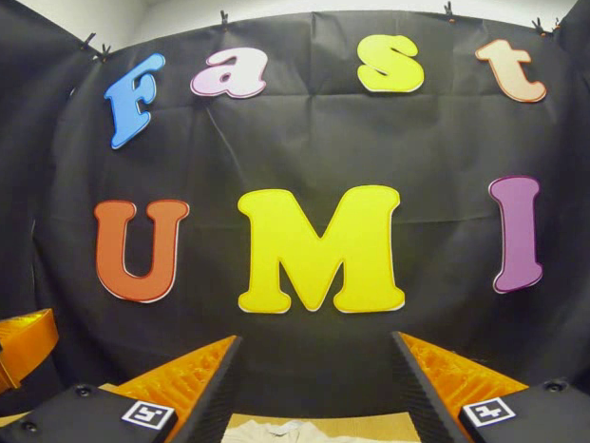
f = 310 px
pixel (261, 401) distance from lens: 60.4 cm
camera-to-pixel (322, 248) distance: 63.2 cm
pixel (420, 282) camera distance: 59.1 cm
